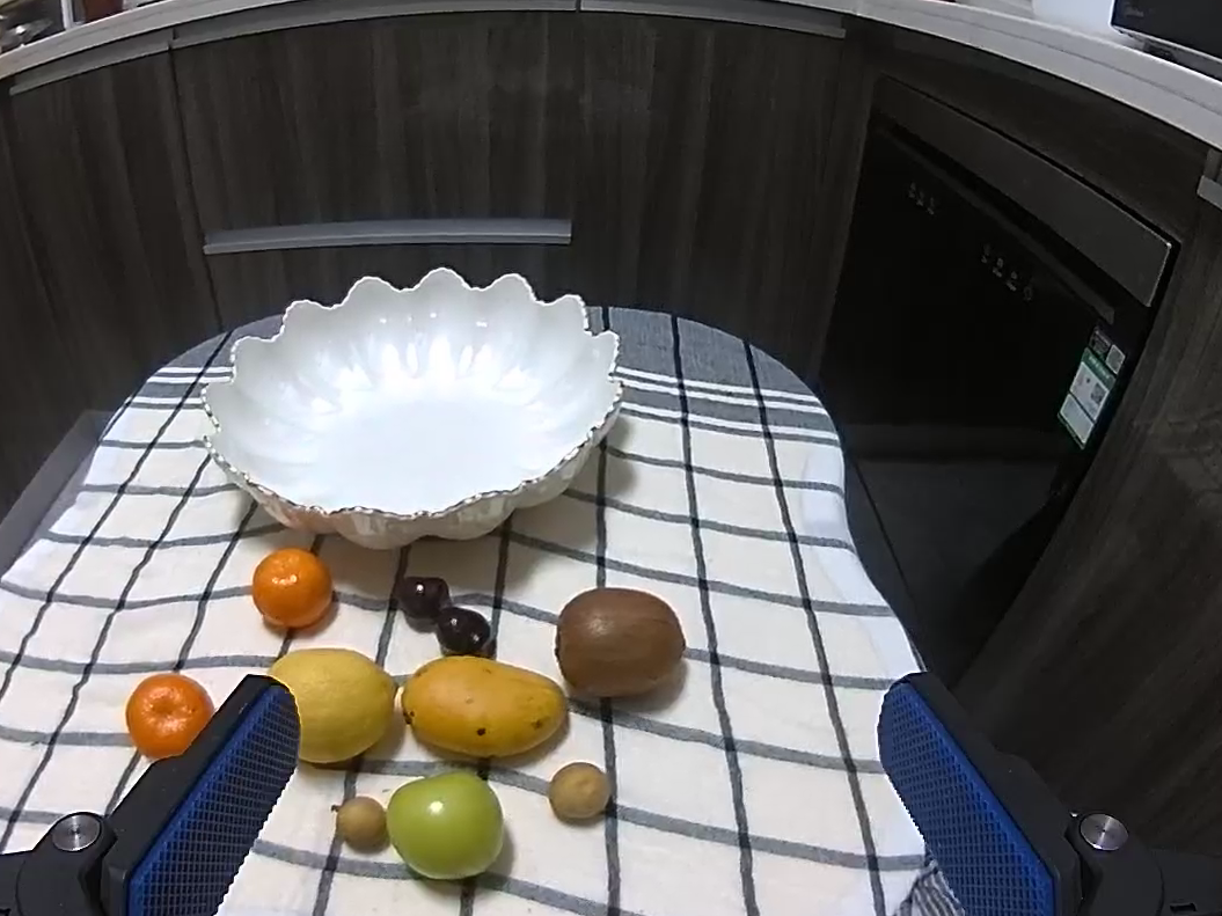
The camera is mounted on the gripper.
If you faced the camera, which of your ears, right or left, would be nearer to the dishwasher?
Left
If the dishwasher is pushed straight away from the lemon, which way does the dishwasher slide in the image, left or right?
Right
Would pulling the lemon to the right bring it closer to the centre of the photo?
Yes
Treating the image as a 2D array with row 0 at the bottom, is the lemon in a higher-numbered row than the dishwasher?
No
